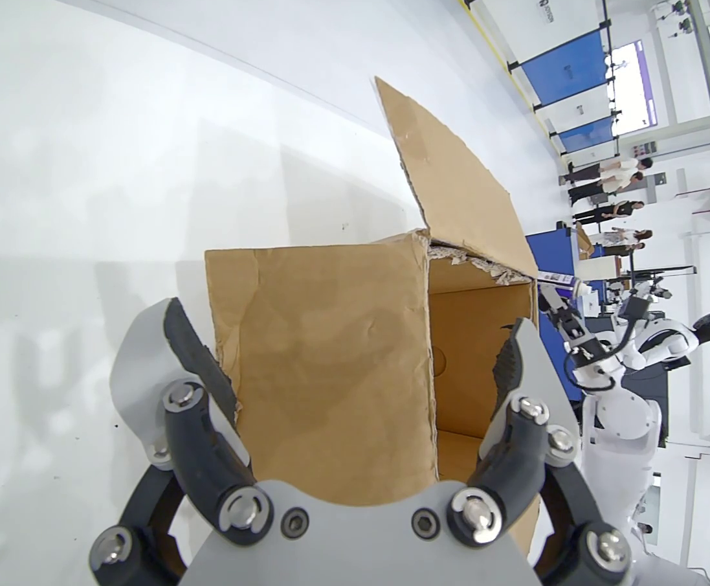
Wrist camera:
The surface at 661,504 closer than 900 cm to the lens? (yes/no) yes
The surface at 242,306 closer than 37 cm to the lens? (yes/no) yes
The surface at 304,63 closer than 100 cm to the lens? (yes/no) no
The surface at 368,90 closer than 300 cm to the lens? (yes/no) yes
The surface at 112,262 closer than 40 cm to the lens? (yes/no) yes
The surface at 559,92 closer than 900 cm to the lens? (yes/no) yes
